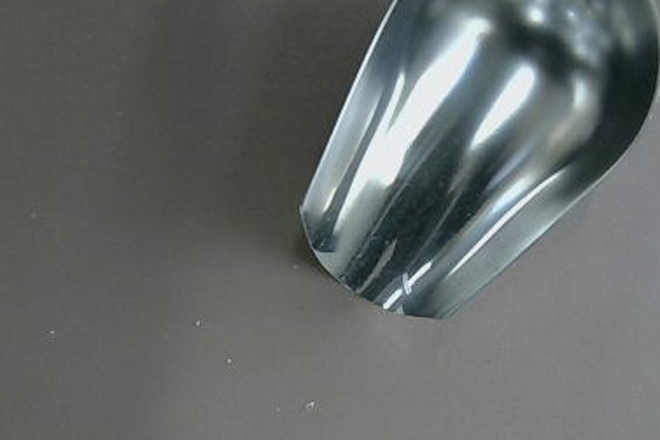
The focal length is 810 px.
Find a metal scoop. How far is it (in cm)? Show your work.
Position in the image: (478, 121)
Opposite edges: (374, 35), (620, 159)
Apparent size = √((620 − 374)² + (159 − 35)²) = 275 px
Physical size ≈ 9.7 cm
Depth = focal length × physical size ÷ apparent size = 810 × 9.7 ÷ 275 = 28.6 cm
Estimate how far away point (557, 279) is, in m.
0.329
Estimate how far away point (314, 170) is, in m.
0.313
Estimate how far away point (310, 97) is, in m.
0.311
